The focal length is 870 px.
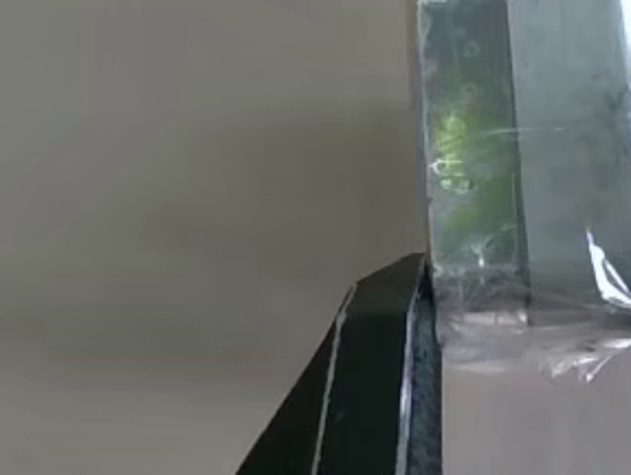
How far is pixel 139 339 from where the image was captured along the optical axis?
0.115 m

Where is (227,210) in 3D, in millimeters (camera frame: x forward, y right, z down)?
(120, -11, -4)

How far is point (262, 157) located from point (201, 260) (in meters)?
0.016

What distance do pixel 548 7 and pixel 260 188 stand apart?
49 mm

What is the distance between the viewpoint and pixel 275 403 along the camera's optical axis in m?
0.114

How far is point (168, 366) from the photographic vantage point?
0.114 meters

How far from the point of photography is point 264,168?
12.2cm

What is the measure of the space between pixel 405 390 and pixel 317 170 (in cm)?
5.4

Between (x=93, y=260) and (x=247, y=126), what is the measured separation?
27mm

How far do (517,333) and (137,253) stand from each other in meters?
0.054

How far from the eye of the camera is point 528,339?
0.288 ft

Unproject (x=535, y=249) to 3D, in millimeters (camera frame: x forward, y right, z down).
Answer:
(84, 22, 1)

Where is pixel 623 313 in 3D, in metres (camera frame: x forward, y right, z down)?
(0.081, 0.030, 0.007)

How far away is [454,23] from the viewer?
0.089 meters

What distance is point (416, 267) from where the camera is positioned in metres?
0.094

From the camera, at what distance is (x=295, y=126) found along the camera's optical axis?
0.403 ft

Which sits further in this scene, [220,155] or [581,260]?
[220,155]

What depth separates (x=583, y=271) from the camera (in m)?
0.082

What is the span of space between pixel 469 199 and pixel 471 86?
1.2 cm

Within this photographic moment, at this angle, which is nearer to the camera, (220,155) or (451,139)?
(451,139)
